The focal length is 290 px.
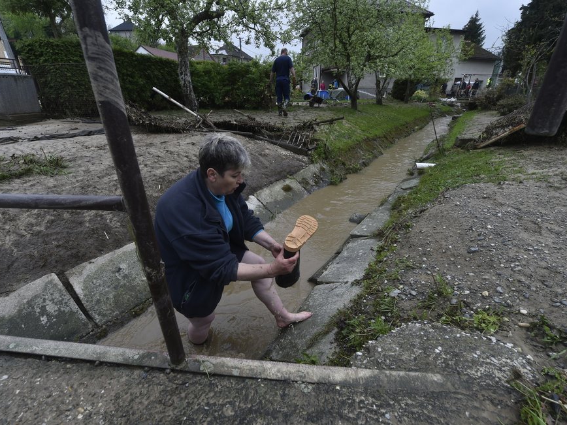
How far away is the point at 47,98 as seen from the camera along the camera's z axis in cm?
959

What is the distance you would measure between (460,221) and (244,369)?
9.55 ft

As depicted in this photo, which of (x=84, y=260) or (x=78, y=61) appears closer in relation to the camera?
(x=84, y=260)

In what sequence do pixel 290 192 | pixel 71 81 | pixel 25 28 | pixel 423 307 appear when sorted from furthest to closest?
pixel 25 28 > pixel 71 81 > pixel 290 192 > pixel 423 307

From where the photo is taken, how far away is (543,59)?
1332 cm

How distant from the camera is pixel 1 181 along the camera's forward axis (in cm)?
393

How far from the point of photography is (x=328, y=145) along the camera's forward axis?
856cm

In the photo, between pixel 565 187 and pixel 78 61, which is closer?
pixel 565 187

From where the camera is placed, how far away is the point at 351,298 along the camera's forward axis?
8.77 feet

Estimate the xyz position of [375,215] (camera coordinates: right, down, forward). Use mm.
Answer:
(1521, 54, 4900)

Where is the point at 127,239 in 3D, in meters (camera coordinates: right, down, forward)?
(-1.89, 0.33, 3.52)

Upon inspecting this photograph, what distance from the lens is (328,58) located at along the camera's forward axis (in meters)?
14.9

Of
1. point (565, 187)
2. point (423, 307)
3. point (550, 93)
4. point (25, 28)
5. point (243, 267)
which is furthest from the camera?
point (25, 28)

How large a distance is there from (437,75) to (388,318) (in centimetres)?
3092

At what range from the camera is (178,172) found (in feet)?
16.8

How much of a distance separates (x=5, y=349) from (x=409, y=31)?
64.5 feet

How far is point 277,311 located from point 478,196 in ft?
10.9

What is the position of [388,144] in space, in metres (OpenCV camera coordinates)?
(4.30, -2.79, 12.13)

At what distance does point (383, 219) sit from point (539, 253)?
2156mm

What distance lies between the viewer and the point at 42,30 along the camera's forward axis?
2920 centimetres

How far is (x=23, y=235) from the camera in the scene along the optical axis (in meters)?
3.14

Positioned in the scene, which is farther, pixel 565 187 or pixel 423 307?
pixel 565 187

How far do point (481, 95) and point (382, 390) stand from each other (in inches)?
957
